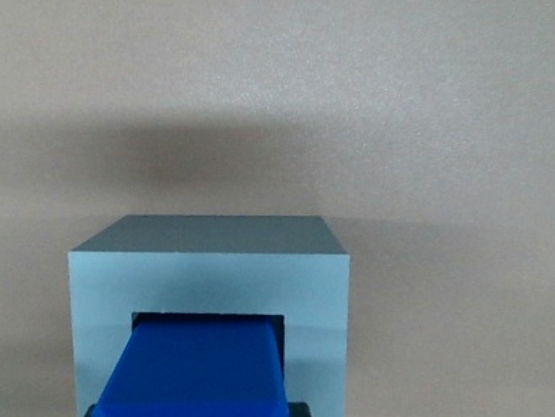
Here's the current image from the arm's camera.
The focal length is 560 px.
What's the camera's distance to the point at (351, 304)?
0.260 meters
How far is the point at (388, 416) from me, looking through this camera?
0.267 meters
Tell me how far into the scene the point at (118, 212) sits, measured from the camera.
0.251 meters
